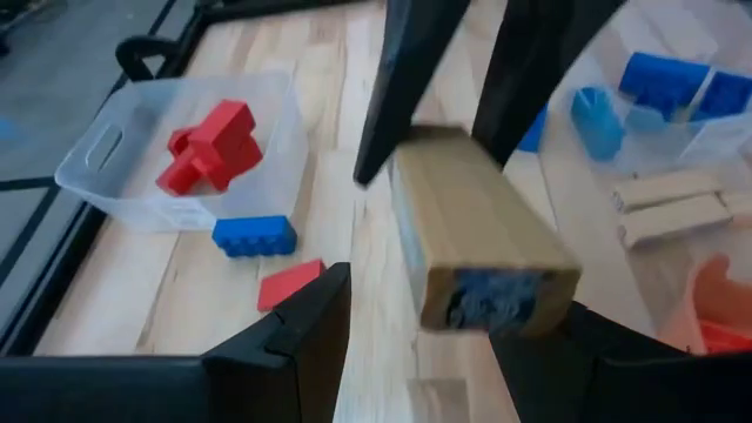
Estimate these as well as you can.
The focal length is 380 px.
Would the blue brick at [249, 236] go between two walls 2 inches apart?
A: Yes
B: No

A

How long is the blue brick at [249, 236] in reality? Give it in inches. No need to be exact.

3 inches

